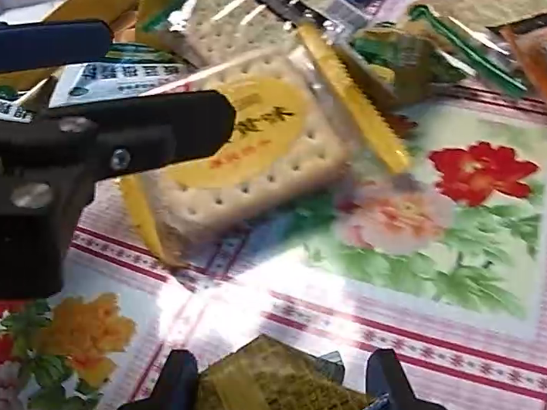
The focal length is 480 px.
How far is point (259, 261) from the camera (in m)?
0.163
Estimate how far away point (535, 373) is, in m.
0.119
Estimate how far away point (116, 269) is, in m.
0.175
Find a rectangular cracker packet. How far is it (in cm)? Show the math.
Position in the image: (303, 117)
Edges: (122, 195), (363, 93)
Span in pixels = sqrt((363 - 122)^2 + (195 - 93)^2) = 262 px
True span ≈ 9.7 cm
Distance from the camera = focal length * true span / span in pixels = 480 * 9.7 / 262 = 17.8 cm
